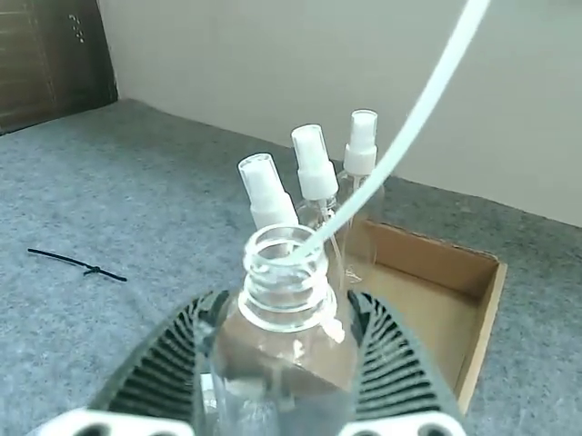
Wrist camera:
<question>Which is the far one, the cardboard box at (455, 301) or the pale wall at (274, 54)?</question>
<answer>the pale wall</answer>
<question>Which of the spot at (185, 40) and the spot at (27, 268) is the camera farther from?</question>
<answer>the spot at (185, 40)</answer>
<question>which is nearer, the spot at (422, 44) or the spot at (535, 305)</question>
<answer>the spot at (535, 305)</answer>
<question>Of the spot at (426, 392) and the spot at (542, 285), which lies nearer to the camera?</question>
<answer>the spot at (426, 392)</answer>
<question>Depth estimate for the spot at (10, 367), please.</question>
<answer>10.7 in</answer>
